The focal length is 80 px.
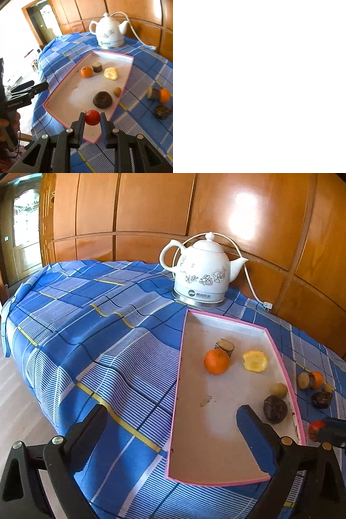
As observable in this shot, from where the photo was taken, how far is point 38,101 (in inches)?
11.30

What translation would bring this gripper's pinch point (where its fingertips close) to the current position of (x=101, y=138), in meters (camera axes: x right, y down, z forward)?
(0.022, 0.069, 0.031)

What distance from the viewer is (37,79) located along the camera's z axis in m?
1.61

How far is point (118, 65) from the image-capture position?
282 mm

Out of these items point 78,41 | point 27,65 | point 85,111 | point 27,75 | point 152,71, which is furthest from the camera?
point 27,75

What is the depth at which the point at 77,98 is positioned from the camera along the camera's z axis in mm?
242

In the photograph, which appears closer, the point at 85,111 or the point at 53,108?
the point at 85,111

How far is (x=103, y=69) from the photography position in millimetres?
288

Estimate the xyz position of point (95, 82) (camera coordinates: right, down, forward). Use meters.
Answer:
(0.030, -0.012, 0.259)

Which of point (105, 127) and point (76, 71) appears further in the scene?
point (76, 71)

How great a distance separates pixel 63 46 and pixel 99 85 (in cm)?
58.8

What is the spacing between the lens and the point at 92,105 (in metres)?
0.21

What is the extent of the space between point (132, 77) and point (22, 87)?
0.35 metres

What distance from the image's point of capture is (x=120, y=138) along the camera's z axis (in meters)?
0.06

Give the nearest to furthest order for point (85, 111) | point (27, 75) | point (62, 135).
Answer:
1. point (62, 135)
2. point (85, 111)
3. point (27, 75)

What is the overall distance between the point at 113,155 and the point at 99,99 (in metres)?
0.14

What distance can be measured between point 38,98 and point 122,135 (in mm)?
326

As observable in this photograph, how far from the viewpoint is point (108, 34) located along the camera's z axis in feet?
1.06

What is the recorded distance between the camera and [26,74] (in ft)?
6.58

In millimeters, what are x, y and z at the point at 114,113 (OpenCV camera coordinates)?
(68, 65, 186)

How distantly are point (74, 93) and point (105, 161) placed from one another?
20.9 centimetres

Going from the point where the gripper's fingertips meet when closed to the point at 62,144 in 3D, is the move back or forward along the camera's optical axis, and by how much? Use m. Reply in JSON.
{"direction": "back", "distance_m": 0.071}

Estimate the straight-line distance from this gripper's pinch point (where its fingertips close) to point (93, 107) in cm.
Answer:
8.4

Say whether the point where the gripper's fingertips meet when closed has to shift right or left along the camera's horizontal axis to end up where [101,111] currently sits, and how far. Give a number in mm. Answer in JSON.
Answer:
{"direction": "right", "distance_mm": 27}

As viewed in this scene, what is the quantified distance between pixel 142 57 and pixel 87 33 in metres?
0.62

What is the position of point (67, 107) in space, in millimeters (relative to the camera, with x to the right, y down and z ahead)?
(-58, 62, 230)

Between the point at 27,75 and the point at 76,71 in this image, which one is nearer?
the point at 76,71
